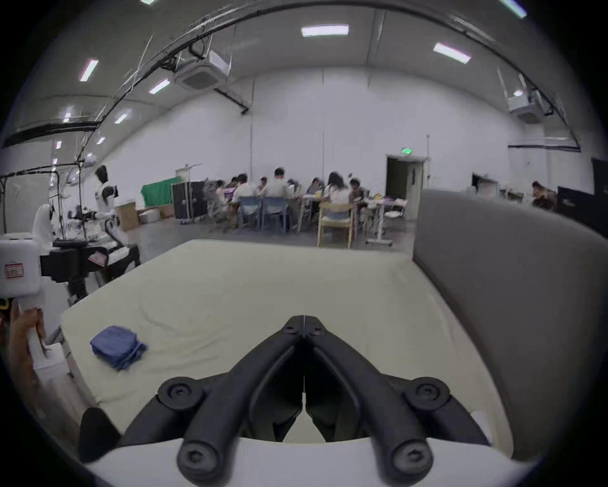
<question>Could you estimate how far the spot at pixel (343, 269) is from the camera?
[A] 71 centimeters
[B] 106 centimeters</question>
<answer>B</answer>
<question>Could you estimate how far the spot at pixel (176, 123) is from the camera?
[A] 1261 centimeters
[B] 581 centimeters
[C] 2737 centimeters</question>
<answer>B</answer>
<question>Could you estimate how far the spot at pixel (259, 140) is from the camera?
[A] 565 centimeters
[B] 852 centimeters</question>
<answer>A</answer>
